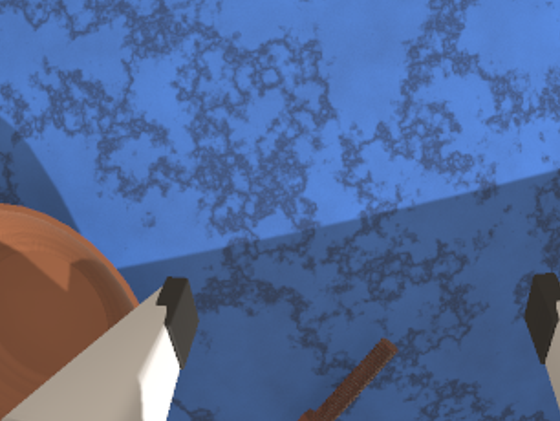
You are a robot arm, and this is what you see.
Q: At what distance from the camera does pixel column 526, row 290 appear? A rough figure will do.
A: 27 cm
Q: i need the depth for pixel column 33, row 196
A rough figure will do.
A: 25 cm
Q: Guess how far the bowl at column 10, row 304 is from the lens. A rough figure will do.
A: 26 cm
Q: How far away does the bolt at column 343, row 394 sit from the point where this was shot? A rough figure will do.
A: 27 cm
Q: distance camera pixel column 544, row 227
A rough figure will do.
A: 27 cm
